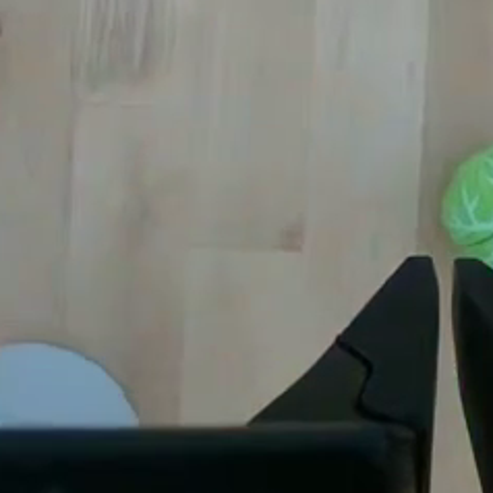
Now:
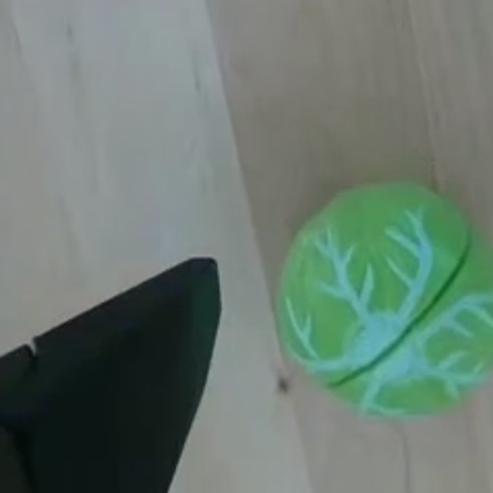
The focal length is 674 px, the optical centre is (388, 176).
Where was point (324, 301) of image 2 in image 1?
[489, 187]
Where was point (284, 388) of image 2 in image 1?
hidden
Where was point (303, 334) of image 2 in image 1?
[470, 207]
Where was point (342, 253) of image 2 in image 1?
out of view
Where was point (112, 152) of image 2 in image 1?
[349, 100]
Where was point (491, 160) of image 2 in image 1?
out of view
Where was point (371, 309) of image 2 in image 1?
out of view
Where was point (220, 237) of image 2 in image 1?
[398, 166]
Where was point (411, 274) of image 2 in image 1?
out of view
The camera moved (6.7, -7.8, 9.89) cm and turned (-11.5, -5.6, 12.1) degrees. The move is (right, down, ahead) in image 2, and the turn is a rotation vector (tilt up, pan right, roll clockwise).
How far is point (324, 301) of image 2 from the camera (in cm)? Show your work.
In image 1: (489, 187)
Lens distortion: small
Corrected for the turn = (489, 187) rotated by (11.5, 5.6, -12.1) degrees = (546, 20)
Shift in y = 20 - 301 = -281 px
Pixels from centre = 20 - 176 = -156 px
Depth = (focal length * move down - pixels from centre * move ahead) / shift = (674 * (-7.8) - (-156) * 9.89) / (-281) = (-5257.2 - (-1542.84)) / (-281) = -3714.36 / (-281) = 13.2 cm
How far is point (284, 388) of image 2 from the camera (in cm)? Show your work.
In image 1: hidden, so can't triangulate
Depth ≈ 17.9 cm
